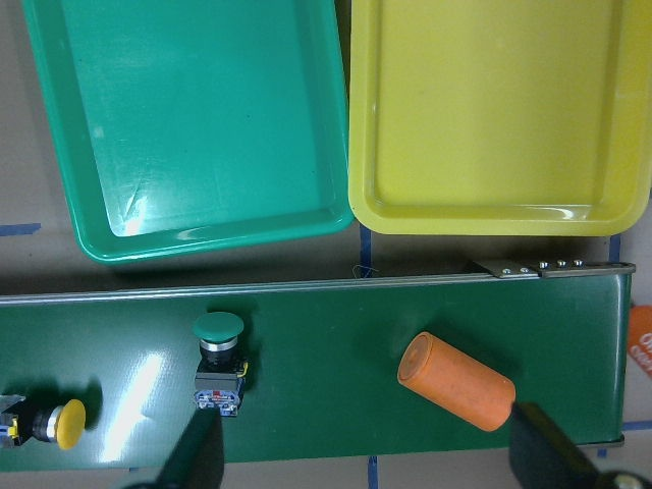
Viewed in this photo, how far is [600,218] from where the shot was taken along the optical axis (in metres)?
0.417

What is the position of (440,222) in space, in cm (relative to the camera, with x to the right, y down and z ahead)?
(9.7, -1.9, 40.9)

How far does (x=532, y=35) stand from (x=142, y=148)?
356 millimetres

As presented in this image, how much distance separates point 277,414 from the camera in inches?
15.53

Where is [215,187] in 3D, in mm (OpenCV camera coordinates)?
(-102, -51, 429)

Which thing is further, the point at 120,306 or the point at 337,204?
the point at 337,204

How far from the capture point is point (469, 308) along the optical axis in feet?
1.255

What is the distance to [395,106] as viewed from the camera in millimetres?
418

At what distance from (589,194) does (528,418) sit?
14.48 inches

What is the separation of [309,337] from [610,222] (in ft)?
0.919

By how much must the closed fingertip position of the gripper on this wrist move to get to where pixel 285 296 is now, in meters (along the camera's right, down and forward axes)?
(-0.046, -0.016, 0.218)

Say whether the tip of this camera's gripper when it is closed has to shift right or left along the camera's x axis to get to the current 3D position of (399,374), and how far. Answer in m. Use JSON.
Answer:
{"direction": "right", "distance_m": 0.046}

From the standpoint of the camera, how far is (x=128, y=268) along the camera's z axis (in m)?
0.444

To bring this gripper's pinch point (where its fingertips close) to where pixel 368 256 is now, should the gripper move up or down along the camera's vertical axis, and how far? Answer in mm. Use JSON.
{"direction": "up", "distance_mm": 47}

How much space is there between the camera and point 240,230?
421mm

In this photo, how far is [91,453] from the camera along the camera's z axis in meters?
0.398

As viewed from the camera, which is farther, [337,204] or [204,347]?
[337,204]

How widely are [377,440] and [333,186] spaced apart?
223 millimetres

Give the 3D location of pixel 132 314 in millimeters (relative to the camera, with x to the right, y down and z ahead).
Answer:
(-156, 56, 378)

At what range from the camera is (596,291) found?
0.381m

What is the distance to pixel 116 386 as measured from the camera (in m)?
0.388

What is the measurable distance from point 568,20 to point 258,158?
295 mm

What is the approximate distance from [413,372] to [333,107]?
0.226 meters

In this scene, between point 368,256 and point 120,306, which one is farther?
point 368,256

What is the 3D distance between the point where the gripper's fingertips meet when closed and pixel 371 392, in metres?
0.243

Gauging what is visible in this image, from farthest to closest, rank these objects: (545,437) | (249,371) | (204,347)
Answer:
(249,371), (204,347), (545,437)

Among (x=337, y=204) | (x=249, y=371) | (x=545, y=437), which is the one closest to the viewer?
(x=545, y=437)
